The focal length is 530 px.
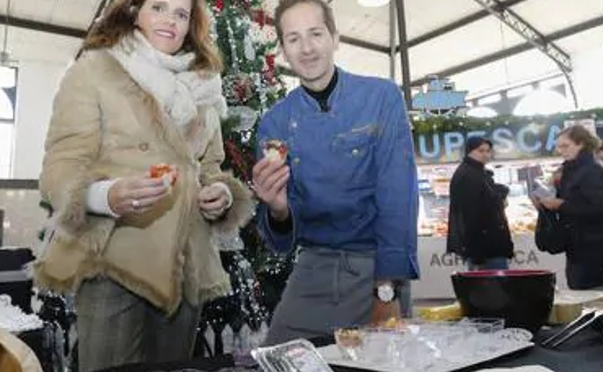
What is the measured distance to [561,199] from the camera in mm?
3401

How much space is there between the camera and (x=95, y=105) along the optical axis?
4.52 ft

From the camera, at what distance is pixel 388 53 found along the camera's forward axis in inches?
601

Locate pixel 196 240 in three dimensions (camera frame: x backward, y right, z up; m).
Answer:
(-1.53, -0.30, -0.15)

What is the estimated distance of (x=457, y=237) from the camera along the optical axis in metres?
4.72

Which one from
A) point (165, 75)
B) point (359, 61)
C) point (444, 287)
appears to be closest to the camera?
point (165, 75)

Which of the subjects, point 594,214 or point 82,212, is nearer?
point 82,212

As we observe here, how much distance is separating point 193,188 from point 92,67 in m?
0.42

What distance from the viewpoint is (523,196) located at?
309 inches

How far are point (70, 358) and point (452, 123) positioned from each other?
19.7 ft

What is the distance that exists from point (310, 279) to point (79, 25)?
42.2ft

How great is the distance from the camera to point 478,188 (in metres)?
4.56

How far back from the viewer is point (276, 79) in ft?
12.8

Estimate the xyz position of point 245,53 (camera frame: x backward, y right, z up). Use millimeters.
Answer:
(-3708, -396, 942)

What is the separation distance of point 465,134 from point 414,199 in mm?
6626

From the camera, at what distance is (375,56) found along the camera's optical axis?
15259mm

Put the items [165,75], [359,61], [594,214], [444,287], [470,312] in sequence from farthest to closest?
[359,61], [444,287], [594,214], [165,75], [470,312]

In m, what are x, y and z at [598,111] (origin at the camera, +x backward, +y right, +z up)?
(-7.24, 4.13, 1.03)

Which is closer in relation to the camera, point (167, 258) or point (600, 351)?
point (600, 351)

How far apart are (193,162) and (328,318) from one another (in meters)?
0.57

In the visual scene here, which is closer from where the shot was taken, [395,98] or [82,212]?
[82,212]

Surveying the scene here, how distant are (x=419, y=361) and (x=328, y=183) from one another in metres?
0.74

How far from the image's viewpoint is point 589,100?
15374 mm
